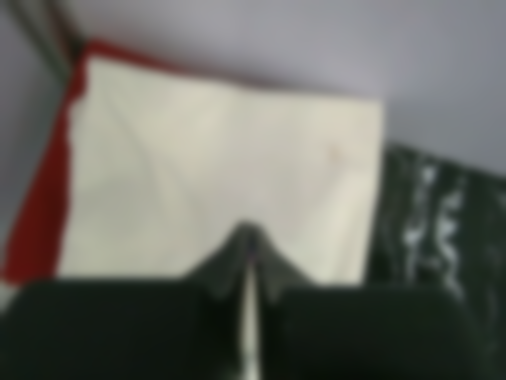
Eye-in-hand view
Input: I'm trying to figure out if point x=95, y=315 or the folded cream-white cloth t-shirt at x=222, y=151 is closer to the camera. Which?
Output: point x=95, y=315
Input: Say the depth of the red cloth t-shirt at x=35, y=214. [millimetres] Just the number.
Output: 238
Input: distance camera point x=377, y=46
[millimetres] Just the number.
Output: 217
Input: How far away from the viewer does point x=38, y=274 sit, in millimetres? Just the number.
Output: 231
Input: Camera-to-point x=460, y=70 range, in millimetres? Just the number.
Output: 224
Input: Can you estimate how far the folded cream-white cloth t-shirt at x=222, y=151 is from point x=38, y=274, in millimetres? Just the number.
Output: 169
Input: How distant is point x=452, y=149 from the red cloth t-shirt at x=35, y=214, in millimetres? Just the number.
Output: 405
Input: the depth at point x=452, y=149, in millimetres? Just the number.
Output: 334
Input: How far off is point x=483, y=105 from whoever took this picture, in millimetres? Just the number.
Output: 255
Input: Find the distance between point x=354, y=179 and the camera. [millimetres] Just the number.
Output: 260
